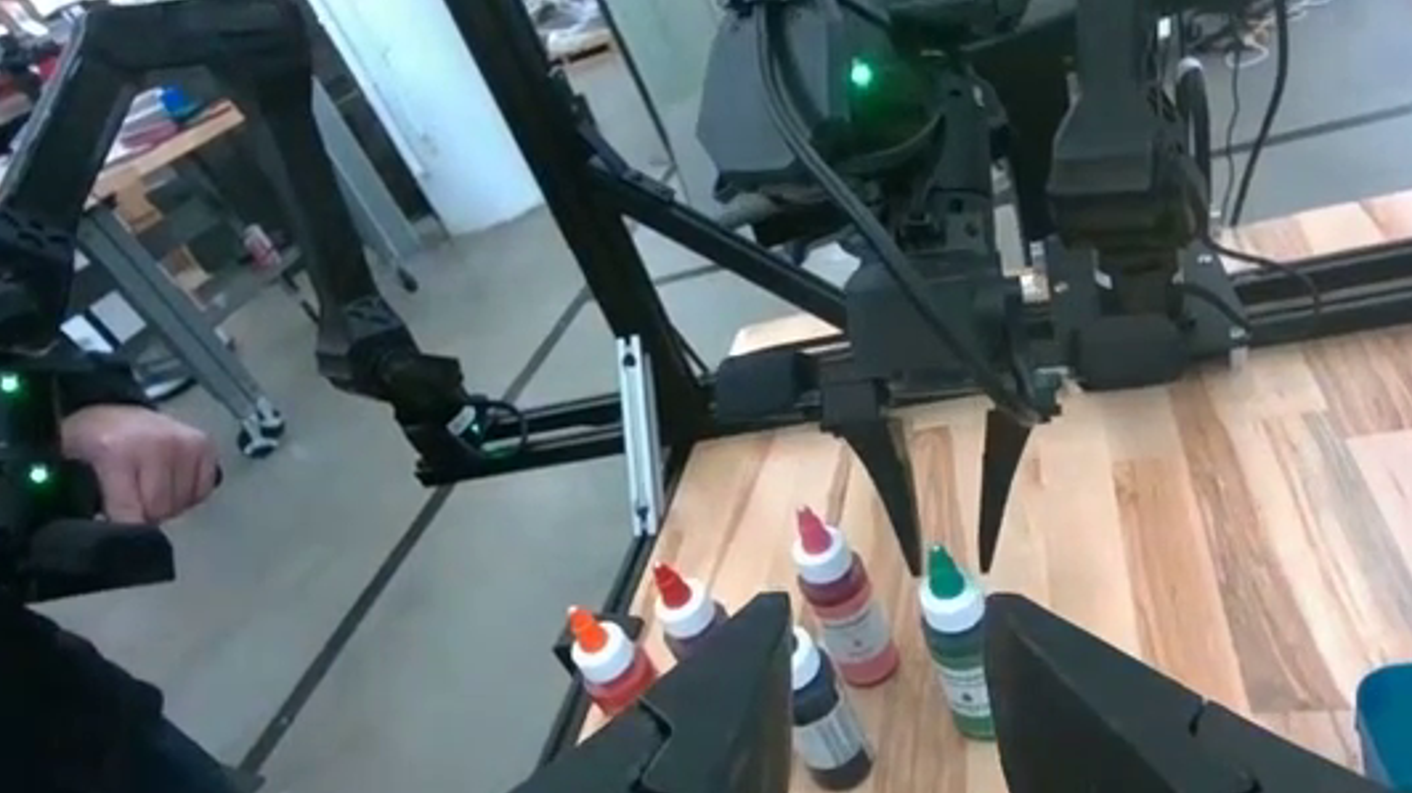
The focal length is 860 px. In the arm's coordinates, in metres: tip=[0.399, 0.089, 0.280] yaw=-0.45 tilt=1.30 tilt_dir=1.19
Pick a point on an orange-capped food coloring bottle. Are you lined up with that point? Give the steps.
Orange-capped food coloring bottle: pixel (619, 672)
Spot straight below the gripper: below the image
Offset right in the image ≈ -0.165 m
Offset up in the image ≈ 0.206 m
Image right, in the arm's axes = (cos(yaw), sin(yaw)) = (cos(-0.45), sin(-0.45)) = (0.900, -0.435)
Image up, in the arm's axes = (-sin(yaw), cos(yaw)) = (0.435, 0.900)
Move = offset right * image right + offset up * image up = -0.165 * (0.900, -0.435) + 0.206 * (0.435, 0.900) = (-0.059, 0.257) m
Goal = tip + move = (0.399, 0.089) + (-0.059, 0.257) = (0.340, 0.346) m
Distance to move = sqrt((-0.059)^2 + 0.257^2) = 0.264 m
Lined up (within 0.02 m)? 0.264 >= 0.02, so no
